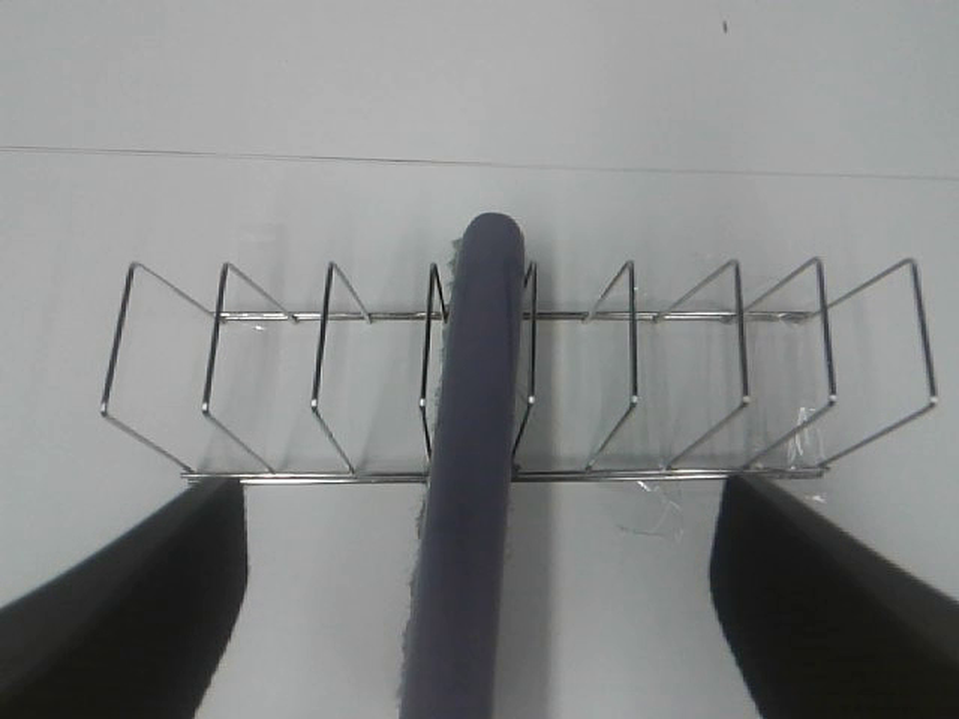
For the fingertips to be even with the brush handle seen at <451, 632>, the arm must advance 8 cm.
